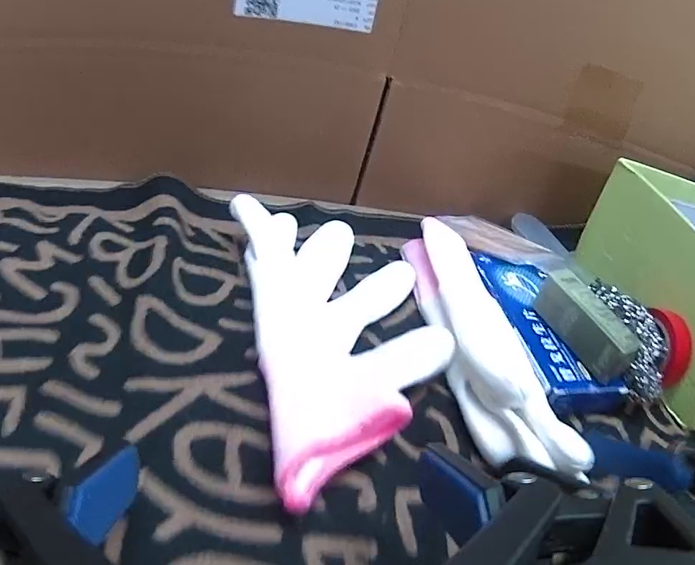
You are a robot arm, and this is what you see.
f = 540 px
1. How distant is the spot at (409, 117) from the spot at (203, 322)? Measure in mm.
192mm.
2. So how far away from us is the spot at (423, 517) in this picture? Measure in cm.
18cm.
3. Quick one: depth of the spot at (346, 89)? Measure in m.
0.31m.
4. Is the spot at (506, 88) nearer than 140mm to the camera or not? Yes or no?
No.
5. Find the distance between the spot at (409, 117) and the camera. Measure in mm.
334mm.
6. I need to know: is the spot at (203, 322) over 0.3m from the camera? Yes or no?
No.
